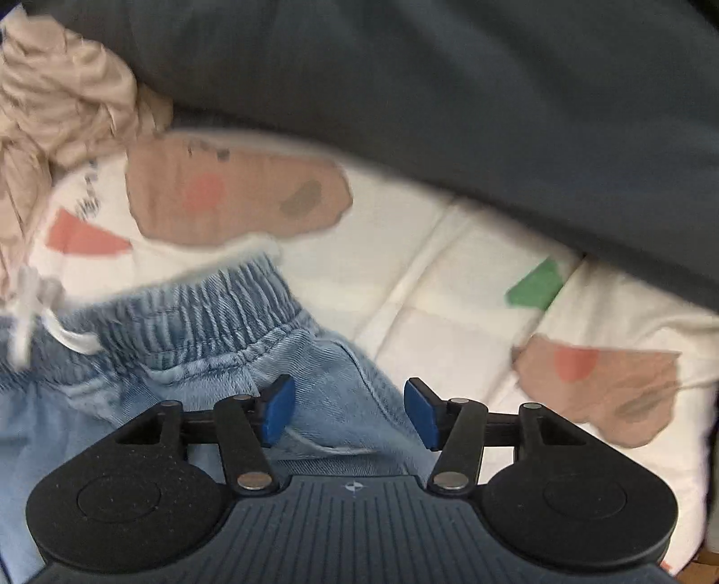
What's the camera depth reading for pixel [191, 81]?

About 20.0 cm

Determine whether pixel [315, 108] or pixel [195, 477] is closer to the camera.

Pixel [195, 477]

Looking at this photo, what's the depth of pixel [158, 65]?

About 17.8 cm

pixel [216, 105] further than 11 cm from cam
(yes/no)

Yes

What is the distance between the camera and pixel [322, 237]?

About 20.1 cm

